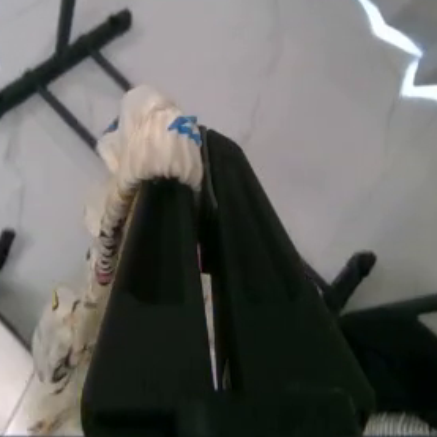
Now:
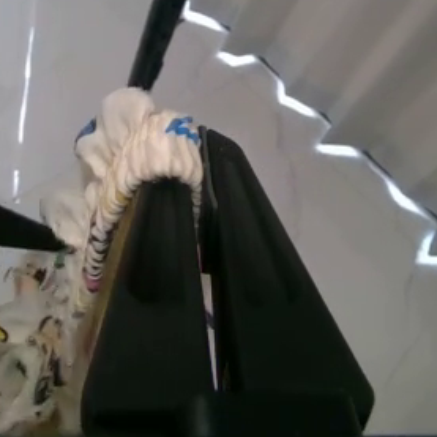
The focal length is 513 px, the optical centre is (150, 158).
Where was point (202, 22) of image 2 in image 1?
out of view
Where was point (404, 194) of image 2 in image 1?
[387, 23]
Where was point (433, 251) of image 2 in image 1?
[417, 81]
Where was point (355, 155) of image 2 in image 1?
out of view
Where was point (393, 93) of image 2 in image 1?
out of view
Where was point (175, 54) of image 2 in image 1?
out of view
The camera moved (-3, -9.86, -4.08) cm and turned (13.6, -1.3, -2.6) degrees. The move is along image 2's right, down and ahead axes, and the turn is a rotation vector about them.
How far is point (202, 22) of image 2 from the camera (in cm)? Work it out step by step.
Same point in image 1: out of view, so can't triangulate
Estimated depth ≈ 161.2 cm
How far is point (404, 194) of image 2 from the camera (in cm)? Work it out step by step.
Same point in image 1: (387, 23)
Lens distortion: small
Corrected for the turn = (387, 23) rotated by (-13.6, 1.3, 2.6) degrees = (397, 158)
Shift in y = 158 - 194 = -36 px
Pixels from centre = 158 - 158 = 0 px
Depth = (focal length · move down - pixels from centre · move ahead) / shift = (513 · (-9.86) - 0 · (-4.08)) / (-36) = (-5058.18 - 0) / (-36) = -5058.18 / (-36) = 140.5 cm
